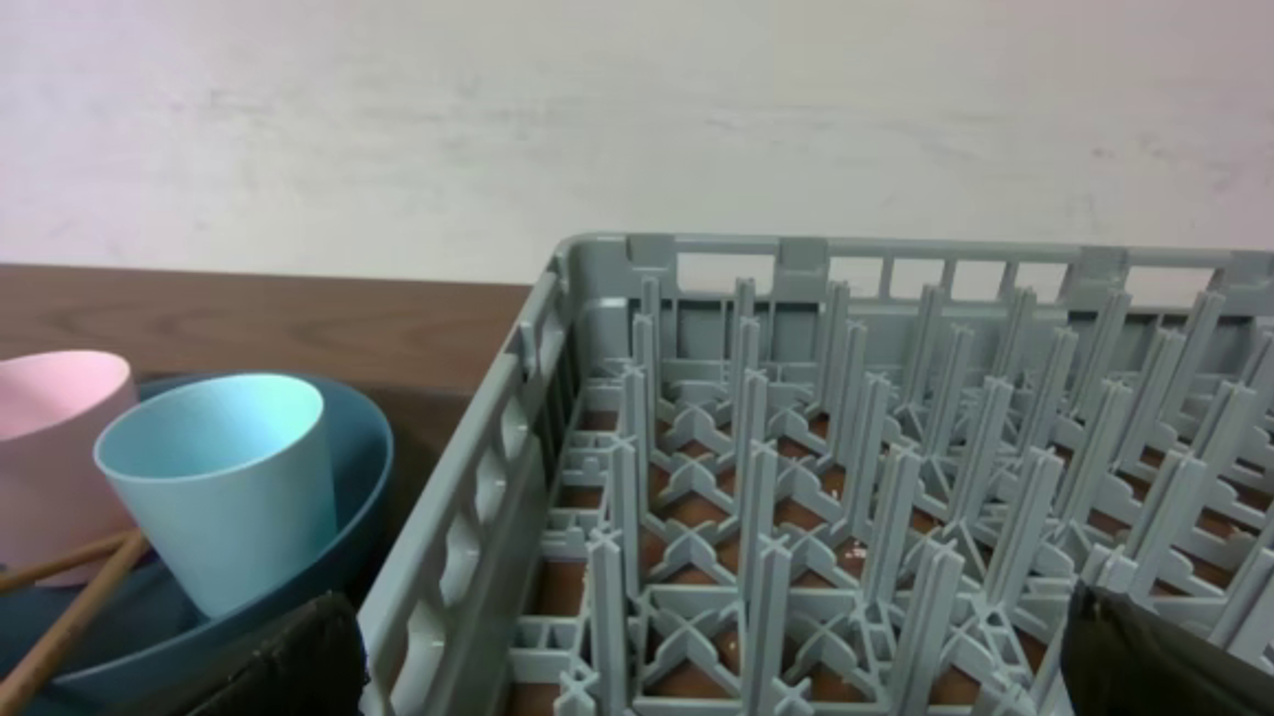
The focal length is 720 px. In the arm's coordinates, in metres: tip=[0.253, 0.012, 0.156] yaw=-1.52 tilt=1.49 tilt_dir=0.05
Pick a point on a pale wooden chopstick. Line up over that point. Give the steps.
Pale wooden chopstick: at (47, 655)
Spot straight below the gripper: below the image
Error right in the image ~ -0.201 m
Error up in the image ~ 0.084 m
Image right, in the arm's axes = (cos(yaw), sin(yaw)) = (cos(-1.52), sin(-1.52)) = (0.051, -0.999)
Image up, in the arm's axes = (-sin(yaw), cos(yaw)) = (0.999, 0.051)
Move = error right * image right + error up * image up = -0.201 * (0.051, -0.999) + 0.084 * (0.999, 0.051) = (0.074, 0.205) m
Target = tip + move = (0.253, 0.012) + (0.074, 0.205) = (0.327, 0.217) m
Length of the move = sqrt(0.074**2 + 0.205**2) = 0.218 m
Lined up already (within 0.02 m)? 0.218 >= 0.02, so no
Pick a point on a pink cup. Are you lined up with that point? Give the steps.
Pink cup: at (66, 387)
Spot straight below the gripper: below the image
Error right in the image ~ -0.280 m
Error up in the image ~ 0.206 m
Image right, in the arm's axes = (cos(yaw), sin(yaw)) = (cos(-1.52), sin(-1.52)) = (0.051, -0.999)
Image up, in the arm's axes = (-sin(yaw), cos(yaw)) = (0.999, 0.051)
Move = error right * image right + error up * image up = -0.280 * (0.051, -0.999) + 0.206 * (0.999, 0.051) = (0.192, 0.290) m
Target = tip + move = (0.253, 0.012) + (0.192, 0.290) = (0.445, 0.302) m
Length of the move = sqrt(0.192**2 + 0.290**2) = 0.348 m
Lined up (within 0.02 m)? 0.348 >= 0.02, so no
